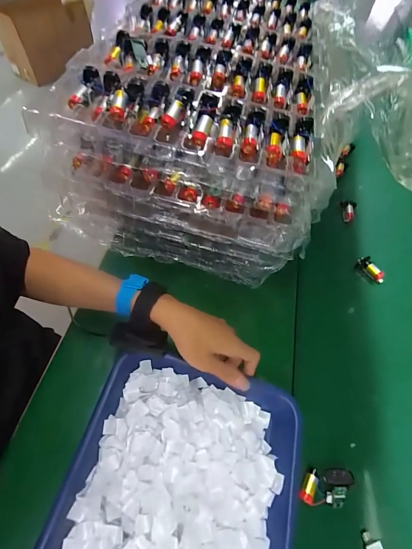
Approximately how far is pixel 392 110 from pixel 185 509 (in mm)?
527

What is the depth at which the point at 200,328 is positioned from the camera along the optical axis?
36.5 centimetres

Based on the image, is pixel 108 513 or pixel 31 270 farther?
pixel 31 270

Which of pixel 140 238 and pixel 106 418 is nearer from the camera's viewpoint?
pixel 106 418

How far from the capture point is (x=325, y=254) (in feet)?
2.37

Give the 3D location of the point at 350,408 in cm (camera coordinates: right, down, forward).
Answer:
(32.1, 29.8, 69.6)

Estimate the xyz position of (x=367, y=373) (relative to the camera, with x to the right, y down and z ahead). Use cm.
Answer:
(36.7, 22.3, 70.5)

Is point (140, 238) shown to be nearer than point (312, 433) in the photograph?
Yes

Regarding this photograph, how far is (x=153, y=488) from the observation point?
1.148ft

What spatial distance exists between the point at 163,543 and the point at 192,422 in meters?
0.12

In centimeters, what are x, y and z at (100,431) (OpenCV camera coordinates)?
(-12.8, 18.7, 36.4)

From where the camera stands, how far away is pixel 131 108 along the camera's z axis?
1.005ft

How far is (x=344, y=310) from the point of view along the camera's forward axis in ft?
2.40

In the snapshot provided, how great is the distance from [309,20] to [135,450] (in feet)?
2.30

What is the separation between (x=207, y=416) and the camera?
0.39 meters

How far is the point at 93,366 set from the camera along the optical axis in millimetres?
510

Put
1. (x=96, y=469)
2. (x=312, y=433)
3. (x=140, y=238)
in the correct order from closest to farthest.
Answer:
(x=96, y=469) < (x=140, y=238) < (x=312, y=433)

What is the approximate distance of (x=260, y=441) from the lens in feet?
1.30

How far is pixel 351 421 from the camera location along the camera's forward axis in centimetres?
68.8

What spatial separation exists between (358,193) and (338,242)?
12.4 centimetres

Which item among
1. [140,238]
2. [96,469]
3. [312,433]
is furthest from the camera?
[312,433]

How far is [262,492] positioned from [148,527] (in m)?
0.13

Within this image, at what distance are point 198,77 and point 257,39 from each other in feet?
0.52
